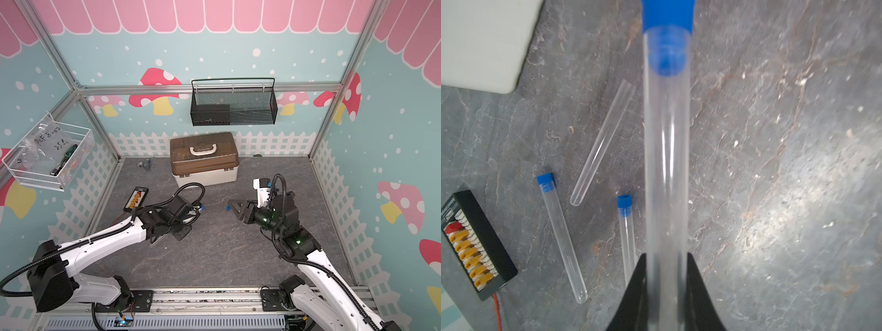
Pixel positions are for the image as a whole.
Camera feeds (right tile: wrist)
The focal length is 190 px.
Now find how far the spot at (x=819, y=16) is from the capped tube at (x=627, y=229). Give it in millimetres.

259 millimetres.

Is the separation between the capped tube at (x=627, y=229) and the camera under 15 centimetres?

No.

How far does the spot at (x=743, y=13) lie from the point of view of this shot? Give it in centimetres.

16.0 centimetres.

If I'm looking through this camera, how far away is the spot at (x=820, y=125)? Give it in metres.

0.154 metres.

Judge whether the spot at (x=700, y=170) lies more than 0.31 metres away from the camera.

No.

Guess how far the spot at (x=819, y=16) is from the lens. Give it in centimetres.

14.5 centimetres.

